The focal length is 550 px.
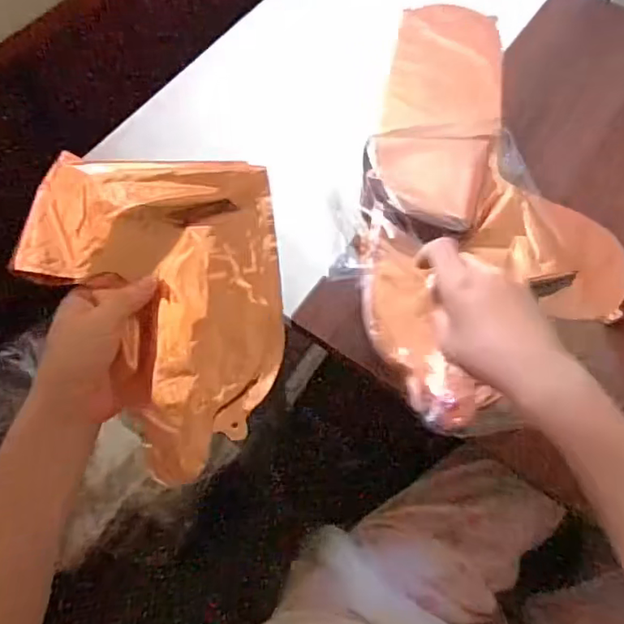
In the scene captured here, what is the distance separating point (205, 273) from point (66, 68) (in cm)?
57.6

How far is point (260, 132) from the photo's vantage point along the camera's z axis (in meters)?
0.581

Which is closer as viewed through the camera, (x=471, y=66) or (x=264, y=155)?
(x=264, y=155)

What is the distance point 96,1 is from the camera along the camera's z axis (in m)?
0.775

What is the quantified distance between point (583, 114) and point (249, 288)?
0.455 meters

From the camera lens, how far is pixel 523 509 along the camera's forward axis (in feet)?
1.903

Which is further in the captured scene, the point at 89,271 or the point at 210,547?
the point at 210,547

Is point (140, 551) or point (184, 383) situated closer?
point (184, 383)

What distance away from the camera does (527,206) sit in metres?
0.523

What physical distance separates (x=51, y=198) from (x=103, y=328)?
0.102 m

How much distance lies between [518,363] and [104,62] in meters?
0.774

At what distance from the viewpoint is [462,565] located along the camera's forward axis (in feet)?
1.820

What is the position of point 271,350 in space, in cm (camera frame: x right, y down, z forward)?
(-2.7, 2.6, 37.1)

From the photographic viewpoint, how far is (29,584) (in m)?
0.364

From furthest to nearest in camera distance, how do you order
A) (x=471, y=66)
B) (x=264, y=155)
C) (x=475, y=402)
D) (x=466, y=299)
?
(x=471, y=66)
(x=264, y=155)
(x=475, y=402)
(x=466, y=299)

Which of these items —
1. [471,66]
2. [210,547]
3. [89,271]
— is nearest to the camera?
[89,271]

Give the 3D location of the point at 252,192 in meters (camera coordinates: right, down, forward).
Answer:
(-0.043, -0.086, 0.397)

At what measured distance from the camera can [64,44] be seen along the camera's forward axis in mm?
766

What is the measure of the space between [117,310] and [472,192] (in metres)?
0.330

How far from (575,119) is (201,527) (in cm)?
56.4

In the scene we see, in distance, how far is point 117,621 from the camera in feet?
1.367

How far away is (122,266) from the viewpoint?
1.258 ft

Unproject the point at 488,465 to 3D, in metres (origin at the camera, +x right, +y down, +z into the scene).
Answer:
(0.182, 0.158, 0.574)
